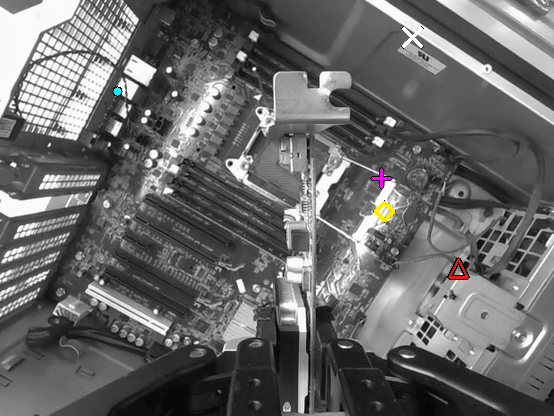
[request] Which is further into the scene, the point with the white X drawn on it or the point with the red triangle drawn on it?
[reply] the point with the red triangle drawn on it
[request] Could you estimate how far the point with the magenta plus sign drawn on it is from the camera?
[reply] 33.9 centimetres
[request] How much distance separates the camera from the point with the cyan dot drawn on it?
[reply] 29.6 centimetres
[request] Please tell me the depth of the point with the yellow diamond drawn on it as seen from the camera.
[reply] 28.8 centimetres
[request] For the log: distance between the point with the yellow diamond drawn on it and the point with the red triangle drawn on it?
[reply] 7.5 centimetres
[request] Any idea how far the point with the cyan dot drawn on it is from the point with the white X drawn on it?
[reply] 23.2 centimetres
